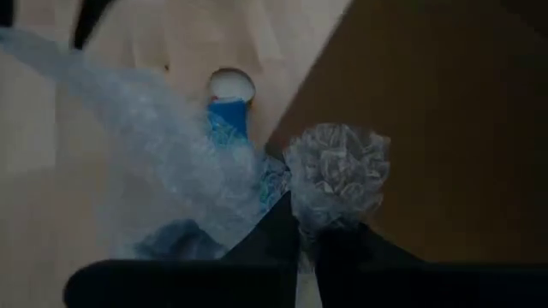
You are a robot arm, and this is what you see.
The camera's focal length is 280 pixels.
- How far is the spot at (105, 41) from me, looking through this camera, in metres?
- It's roughly 0.359 m from the lens.
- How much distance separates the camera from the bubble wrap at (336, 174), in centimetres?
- It's about 7.7 cm away.
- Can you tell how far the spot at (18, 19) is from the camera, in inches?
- About 13.2 in from the camera.
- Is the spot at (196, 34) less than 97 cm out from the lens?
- yes
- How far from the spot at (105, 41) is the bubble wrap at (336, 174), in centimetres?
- About 39.9 cm.
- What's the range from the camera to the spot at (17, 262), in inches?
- Maybe 9.2 in.
